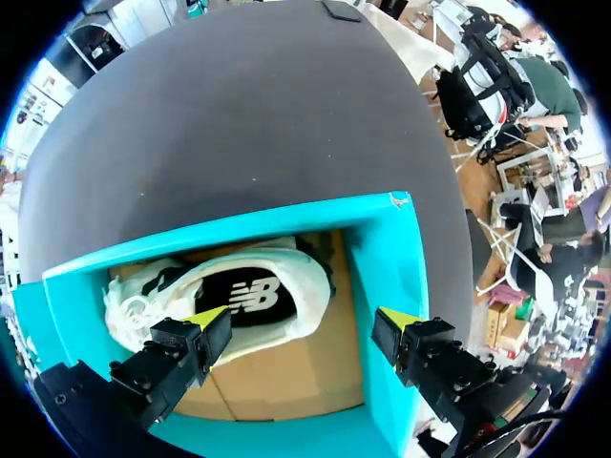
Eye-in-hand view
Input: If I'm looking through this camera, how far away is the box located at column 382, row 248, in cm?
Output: 14.3 cm.
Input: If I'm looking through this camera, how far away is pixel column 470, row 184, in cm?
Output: 114.1 cm.
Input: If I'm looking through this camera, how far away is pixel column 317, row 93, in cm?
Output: 24.7 cm.
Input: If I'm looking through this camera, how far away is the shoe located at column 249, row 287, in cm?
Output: 18.1 cm.
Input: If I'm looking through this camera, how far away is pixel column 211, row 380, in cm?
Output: 21.1 cm.
